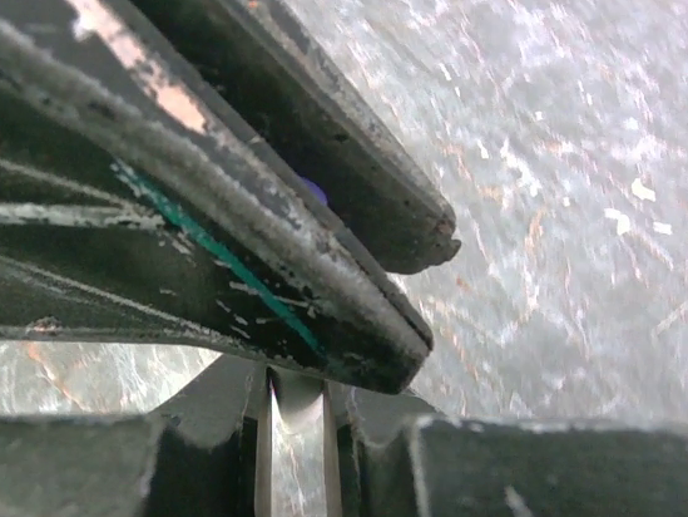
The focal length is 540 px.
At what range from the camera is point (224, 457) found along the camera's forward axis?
0.05 meters

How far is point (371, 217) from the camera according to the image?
0.230 ft

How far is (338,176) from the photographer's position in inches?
2.54

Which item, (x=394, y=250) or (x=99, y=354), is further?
(x=99, y=354)

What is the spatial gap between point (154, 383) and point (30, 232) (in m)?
0.16

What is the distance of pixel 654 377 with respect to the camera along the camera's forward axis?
0.22 metres

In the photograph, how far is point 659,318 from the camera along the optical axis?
0.23m

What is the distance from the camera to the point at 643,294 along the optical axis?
0.785 ft

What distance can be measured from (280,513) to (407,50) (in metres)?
0.26

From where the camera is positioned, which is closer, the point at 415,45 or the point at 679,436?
the point at 679,436

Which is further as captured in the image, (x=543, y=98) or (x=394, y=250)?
(x=543, y=98)

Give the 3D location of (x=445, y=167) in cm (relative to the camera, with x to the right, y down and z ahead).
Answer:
(5.0, -4.6, 27.5)

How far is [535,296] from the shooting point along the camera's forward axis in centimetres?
23.7

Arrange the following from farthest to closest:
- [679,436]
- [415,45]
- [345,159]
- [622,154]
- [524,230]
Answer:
[415,45], [622,154], [524,230], [345,159], [679,436]

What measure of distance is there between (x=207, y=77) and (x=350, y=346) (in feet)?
0.11

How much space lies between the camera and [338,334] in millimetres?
63

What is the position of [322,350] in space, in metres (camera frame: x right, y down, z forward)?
(-0.003, 0.011, 0.067)

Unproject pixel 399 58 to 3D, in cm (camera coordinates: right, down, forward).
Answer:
(3.2, -11.8, 32.0)

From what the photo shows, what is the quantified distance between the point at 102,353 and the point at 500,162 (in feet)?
0.68

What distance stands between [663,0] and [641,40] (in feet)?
0.16

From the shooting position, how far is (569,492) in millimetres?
33

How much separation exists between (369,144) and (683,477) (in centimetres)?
4.3

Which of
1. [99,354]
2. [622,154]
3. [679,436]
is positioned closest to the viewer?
[679,436]
